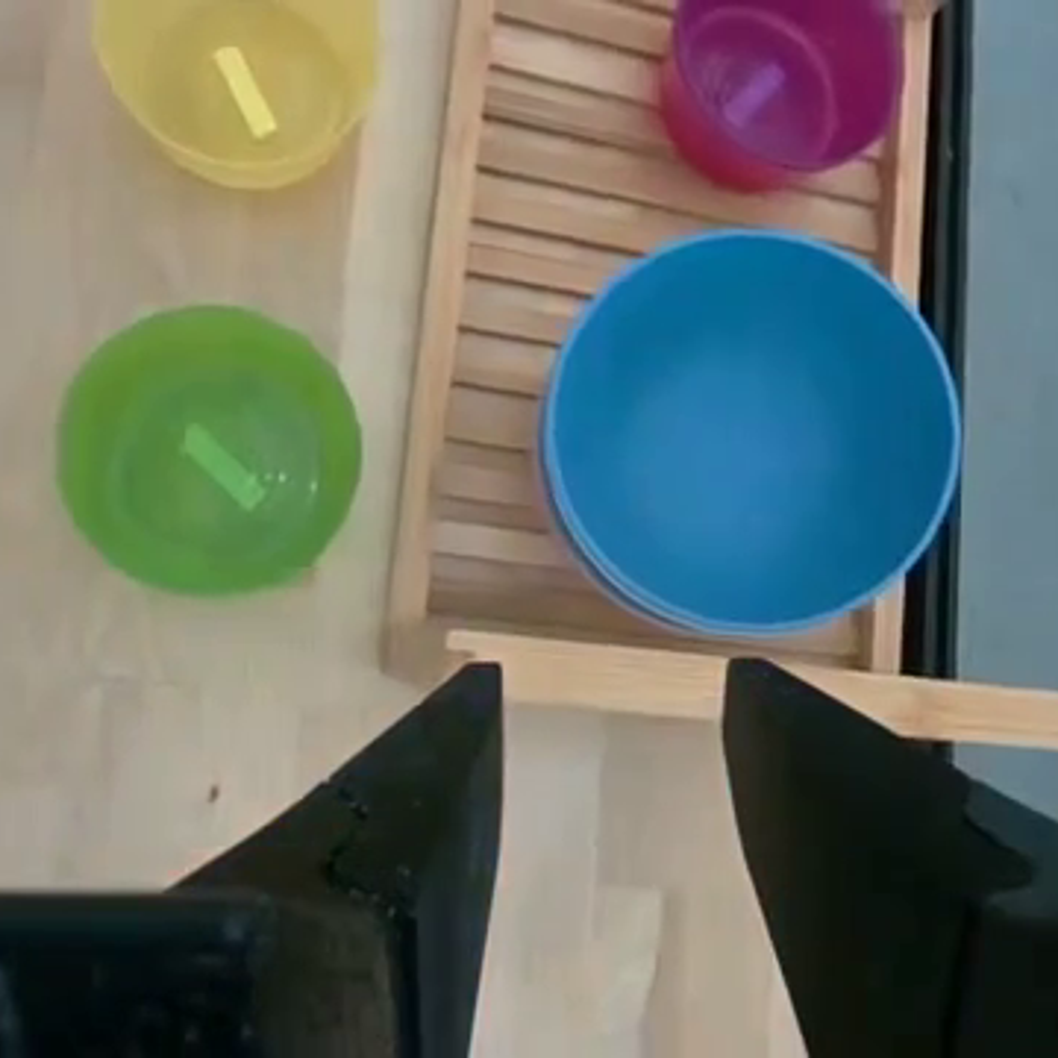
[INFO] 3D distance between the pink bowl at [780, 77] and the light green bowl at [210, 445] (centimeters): 35.0
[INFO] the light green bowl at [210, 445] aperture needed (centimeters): 11.9
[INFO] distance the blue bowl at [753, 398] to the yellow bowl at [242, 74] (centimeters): 28.0
